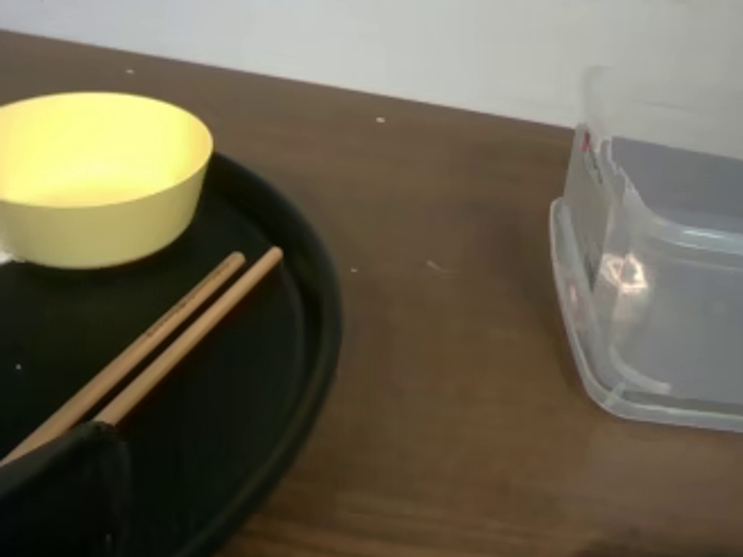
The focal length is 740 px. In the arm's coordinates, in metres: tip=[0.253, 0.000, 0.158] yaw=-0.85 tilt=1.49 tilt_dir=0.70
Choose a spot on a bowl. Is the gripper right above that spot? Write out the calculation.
Bowl: at (80, 164)
Going straight down, the gripper lands: below the image
Offset right in the image ≈ -0.200 m
Offset up in the image ≈ 0.300 m
Image right, in the arm's axes = (cos(yaw), sin(yaw)) = (cos(-0.85), sin(-0.85)) = (0.660, -0.751)
Image up, in the arm's axes = (-sin(yaw), cos(yaw)) = (0.751, 0.660)
Move = offset right * image right + offset up * image up = -0.200 * (0.660, -0.751) + 0.300 * (0.751, 0.660) = (0.093, 0.348) m
Goal = tip + move = (0.253, 0.000) + (0.093, 0.348) = (0.346, 0.348) m
Length of the move = sqrt(0.093^2 + 0.348^2) = 0.360 m
Lined up (within 0.02 m)? 0.360 >= 0.02, so no
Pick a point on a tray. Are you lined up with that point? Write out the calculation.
Tray: at (30, 324)
Going straight down, the gripper lands: below the image
Offset right in the image ≈ -0.172 m
Offset up in the image ≈ 0.187 m
Image right, in the arm's axes = (cos(yaw), sin(yaw)) = (cos(-0.85), sin(-0.85)) = (0.660, -0.751)
Image up, in the arm's axes = (-sin(yaw), cos(yaw)) = (0.751, 0.660)
Move = offset right * image right + offset up * image up = -0.172 * (0.660, -0.751) + 0.187 * (0.751, 0.660) = (0.027, 0.253) m
Goal = tip + move = (0.253, 0.000) + (0.027, 0.253) = (0.280, 0.253) m
Length of the move = sqrt(0.027^2 + 0.253^2) = 0.254 m
Lined up (within 0.02 m)? 0.254 >= 0.02, so no
